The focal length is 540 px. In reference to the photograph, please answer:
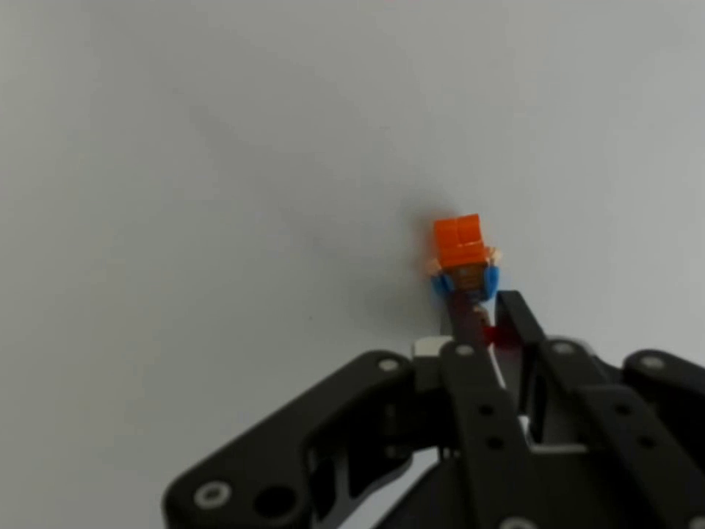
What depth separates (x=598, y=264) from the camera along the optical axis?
18.6 centimetres

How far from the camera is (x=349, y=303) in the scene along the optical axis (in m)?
0.18

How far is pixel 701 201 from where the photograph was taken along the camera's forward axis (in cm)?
19.3

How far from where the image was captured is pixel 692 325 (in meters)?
0.18

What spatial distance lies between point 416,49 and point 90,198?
0.415ft

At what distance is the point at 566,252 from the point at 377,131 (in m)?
0.08

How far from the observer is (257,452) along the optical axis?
0.306 ft

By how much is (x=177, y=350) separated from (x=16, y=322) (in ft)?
0.16

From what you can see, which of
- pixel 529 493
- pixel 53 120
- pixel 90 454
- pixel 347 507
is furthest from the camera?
pixel 53 120

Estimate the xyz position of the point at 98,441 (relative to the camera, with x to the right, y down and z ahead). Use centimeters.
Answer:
(-7.7, 5.4, 16.9)

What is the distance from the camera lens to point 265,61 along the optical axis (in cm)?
19.9

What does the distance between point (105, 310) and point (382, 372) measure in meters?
0.11

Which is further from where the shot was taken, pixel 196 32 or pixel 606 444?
pixel 196 32

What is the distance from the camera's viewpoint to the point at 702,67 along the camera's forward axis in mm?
206

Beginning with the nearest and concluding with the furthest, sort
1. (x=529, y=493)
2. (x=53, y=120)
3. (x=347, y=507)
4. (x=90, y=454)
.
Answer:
1. (x=529, y=493)
2. (x=347, y=507)
3. (x=90, y=454)
4. (x=53, y=120)

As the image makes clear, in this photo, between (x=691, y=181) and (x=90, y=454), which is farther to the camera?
(x=691, y=181)

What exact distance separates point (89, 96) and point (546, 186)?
16.4 cm

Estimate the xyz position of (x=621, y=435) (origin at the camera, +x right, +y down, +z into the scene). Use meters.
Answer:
(0.045, 0.029, 0.088)

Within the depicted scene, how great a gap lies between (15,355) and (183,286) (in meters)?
0.05

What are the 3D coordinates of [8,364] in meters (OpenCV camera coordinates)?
(-0.105, 0.031, 0.173)

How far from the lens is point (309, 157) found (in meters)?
0.19

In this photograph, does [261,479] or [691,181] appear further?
[691,181]

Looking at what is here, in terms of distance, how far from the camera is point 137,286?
0.18m
